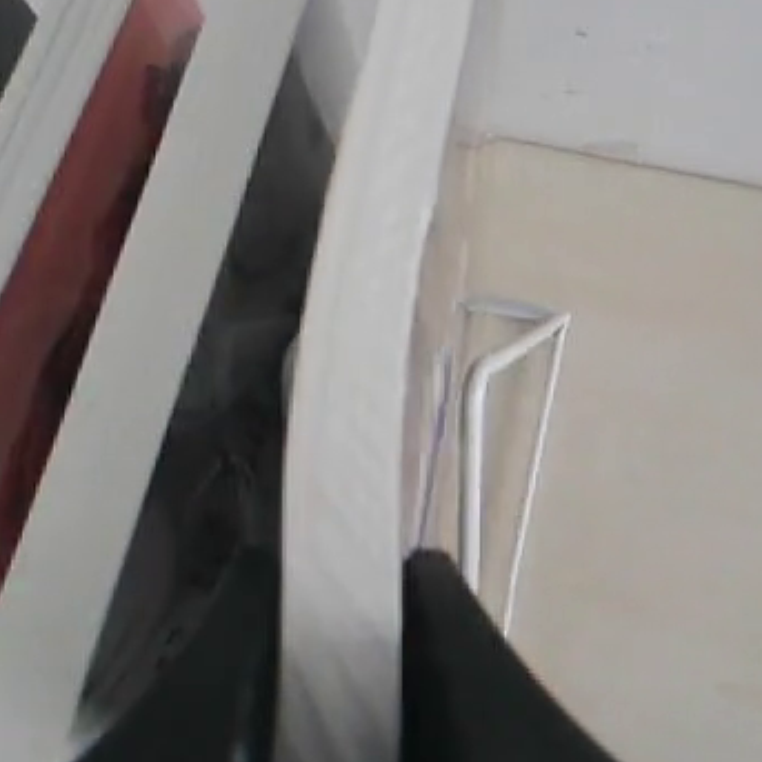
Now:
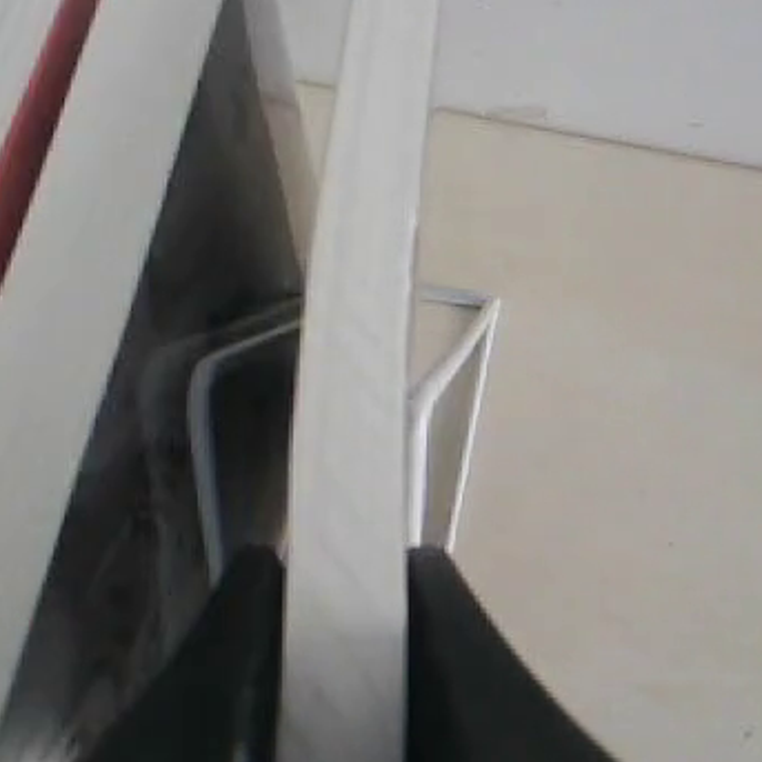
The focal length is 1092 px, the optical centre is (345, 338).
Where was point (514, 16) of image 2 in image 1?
[600, 54]
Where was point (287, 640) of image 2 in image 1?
moved
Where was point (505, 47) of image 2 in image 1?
[591, 83]
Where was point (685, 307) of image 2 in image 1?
out of view
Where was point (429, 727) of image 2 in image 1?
on the gripper
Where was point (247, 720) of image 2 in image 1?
on the gripper
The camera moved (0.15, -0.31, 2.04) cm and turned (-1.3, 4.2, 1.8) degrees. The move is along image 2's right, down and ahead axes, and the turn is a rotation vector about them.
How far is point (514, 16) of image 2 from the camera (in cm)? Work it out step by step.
In image 1: (600, 54)
Lens distortion: small
With the camera's turn undone = (600, 54) rotated by (1.3, -4.2, -1.8) degrees = (509, 25)
Disparity in y = 25 - 16 = 9 px, too small to triangulate
Depth by eye ≈ 32.8 cm
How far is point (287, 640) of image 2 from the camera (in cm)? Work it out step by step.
In image 1: it moved, so can't triangulate
Depth by eye ≈ 9.8 cm
